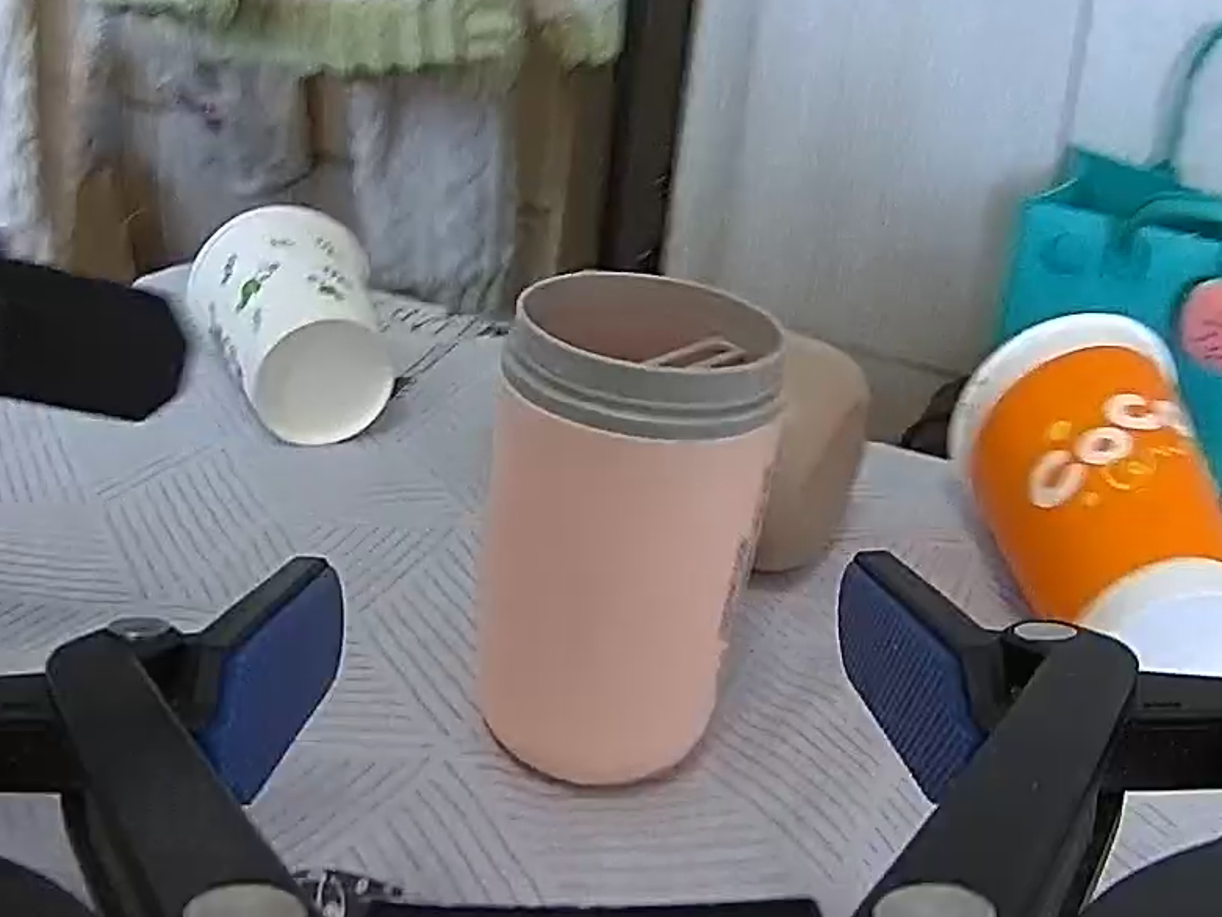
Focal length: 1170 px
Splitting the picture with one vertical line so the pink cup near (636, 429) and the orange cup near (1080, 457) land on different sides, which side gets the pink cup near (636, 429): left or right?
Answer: Left
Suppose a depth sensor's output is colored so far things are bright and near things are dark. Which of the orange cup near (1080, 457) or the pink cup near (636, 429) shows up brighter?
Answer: The orange cup
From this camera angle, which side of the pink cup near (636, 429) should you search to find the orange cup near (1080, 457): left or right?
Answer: Right
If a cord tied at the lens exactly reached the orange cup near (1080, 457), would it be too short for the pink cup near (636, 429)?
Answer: No
